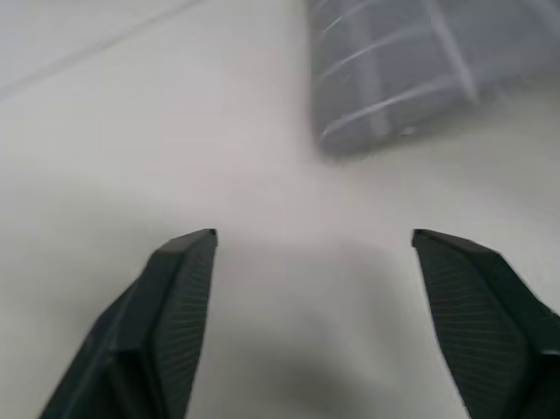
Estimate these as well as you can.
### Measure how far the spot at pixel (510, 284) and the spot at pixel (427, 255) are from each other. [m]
0.026 meters.

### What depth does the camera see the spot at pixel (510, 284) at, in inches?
2.6 inches.

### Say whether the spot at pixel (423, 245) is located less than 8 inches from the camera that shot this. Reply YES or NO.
YES.

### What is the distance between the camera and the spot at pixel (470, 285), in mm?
72 millimeters.

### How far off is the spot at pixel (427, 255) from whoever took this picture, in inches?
3.6 inches.

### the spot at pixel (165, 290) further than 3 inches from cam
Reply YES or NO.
NO.

